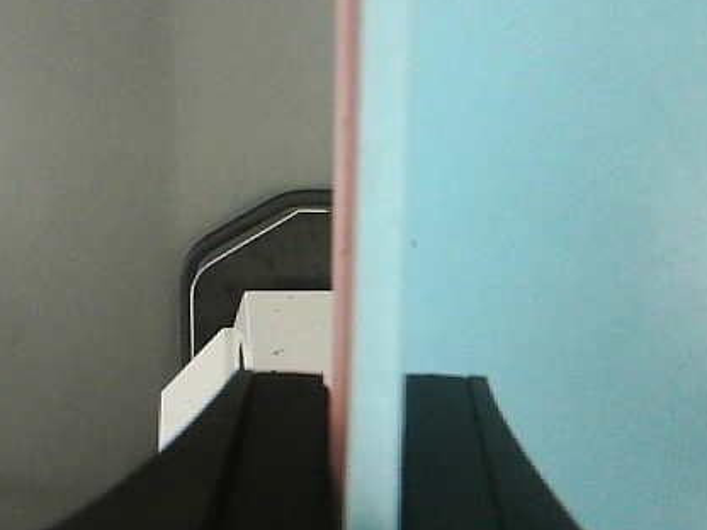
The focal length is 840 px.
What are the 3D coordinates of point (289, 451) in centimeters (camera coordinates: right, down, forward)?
(-0.8, 2.2, 10.1)

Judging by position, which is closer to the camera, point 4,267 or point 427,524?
point 427,524

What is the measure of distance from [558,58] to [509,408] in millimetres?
87

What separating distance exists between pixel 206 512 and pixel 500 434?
0.039m

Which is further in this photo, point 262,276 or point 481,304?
point 262,276

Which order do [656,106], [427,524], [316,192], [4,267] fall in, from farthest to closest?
1. [316,192]
2. [4,267]
3. [656,106]
4. [427,524]

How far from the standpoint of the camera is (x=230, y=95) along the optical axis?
3.461 ft

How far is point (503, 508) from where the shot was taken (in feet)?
0.295

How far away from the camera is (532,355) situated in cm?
20.6

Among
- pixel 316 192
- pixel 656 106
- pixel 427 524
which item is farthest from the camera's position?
pixel 316 192

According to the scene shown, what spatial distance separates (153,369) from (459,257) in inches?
38.61

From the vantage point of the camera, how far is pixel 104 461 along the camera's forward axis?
1099mm

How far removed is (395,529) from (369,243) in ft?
0.103

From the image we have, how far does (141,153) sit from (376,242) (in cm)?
95.4

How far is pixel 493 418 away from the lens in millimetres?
108

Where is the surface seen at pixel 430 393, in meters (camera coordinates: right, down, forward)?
(0.010, 0.017, 0.112)

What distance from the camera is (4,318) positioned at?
39.62 inches

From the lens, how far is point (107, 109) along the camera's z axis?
100.1 centimetres

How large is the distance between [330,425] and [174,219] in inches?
38.15

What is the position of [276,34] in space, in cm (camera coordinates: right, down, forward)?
(-10.3, -30.6, 111.1)

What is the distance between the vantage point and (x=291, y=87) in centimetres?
118.2

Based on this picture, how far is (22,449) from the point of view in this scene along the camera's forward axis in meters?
0.959

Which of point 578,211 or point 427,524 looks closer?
point 427,524
